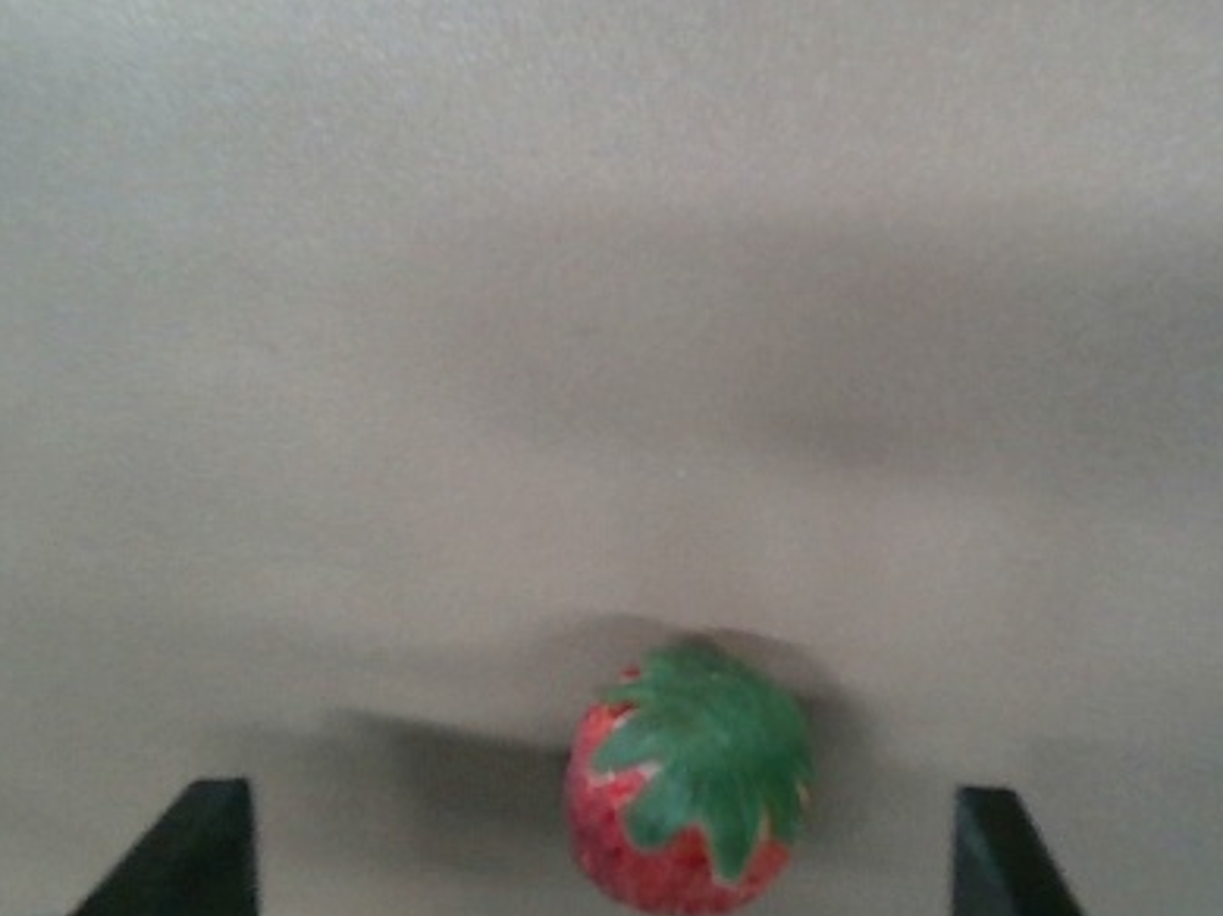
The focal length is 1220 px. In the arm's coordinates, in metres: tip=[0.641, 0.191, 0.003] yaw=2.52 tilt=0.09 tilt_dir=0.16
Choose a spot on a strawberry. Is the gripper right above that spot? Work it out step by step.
Strawberry: at (685, 779)
Spot straight below the gripper: (617, 816)
Gap right in the picture ≈ 0.011 m
Gap up in the picture ≈ 0.016 m
Picture right, in the arm's axes = (cos(yaw), sin(yaw)) = (cos(2.52), sin(2.52)) = (-0.813, 0.582)
Picture up, in the arm's axes = (-sin(yaw), cos(yaw)) = (-0.582, -0.813)
Move = gap right * picture right + gap up * picture up = 0.011 * (-0.813, 0.582) + 0.016 * (-0.582, -0.813) = (-0.018, -0.007) m
Target = tip + move = (0.641, 0.191) + (-0.018, -0.007) = (0.623, 0.184) m
Distance to move = sqrt((-0.018)^2 + (-0.007)^2) = 0.019 m
Lined up (within 0.02 m)? 0.019 < 0.02, so yes
